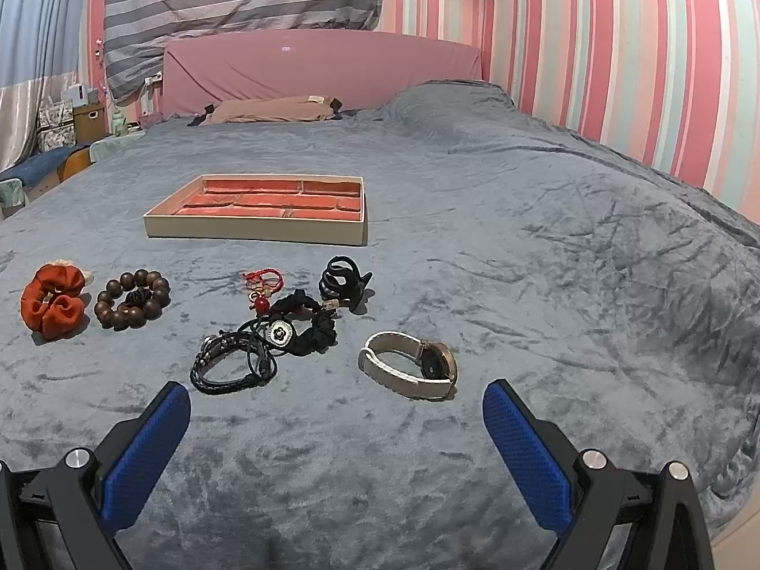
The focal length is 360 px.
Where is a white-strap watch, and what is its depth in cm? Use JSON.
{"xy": [433, 358], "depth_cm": 28.2}
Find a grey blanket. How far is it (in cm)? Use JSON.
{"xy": [325, 516], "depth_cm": 17.9}
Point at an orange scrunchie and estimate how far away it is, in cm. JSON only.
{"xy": [53, 316], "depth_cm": 28.1}
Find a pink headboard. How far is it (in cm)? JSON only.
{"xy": [363, 68], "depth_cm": 179.7}
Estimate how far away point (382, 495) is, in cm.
19.4
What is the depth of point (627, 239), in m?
0.408
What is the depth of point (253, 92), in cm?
183.1
